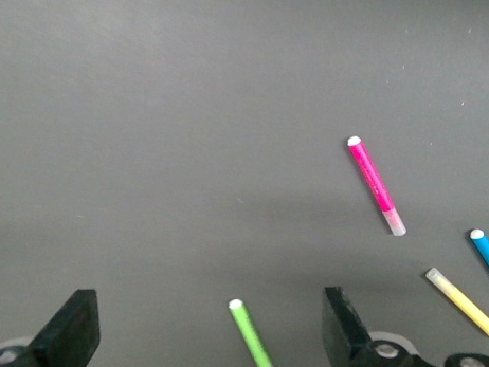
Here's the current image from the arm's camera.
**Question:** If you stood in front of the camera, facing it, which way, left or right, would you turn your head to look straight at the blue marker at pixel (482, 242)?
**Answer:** Left.

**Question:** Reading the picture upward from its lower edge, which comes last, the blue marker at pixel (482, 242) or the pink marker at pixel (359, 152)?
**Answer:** The pink marker.

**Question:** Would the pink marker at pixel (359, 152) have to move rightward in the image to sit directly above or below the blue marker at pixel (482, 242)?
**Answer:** Yes.

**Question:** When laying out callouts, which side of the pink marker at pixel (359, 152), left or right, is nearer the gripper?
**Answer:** Left.

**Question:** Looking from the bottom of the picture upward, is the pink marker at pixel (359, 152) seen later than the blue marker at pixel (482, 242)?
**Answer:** Yes.

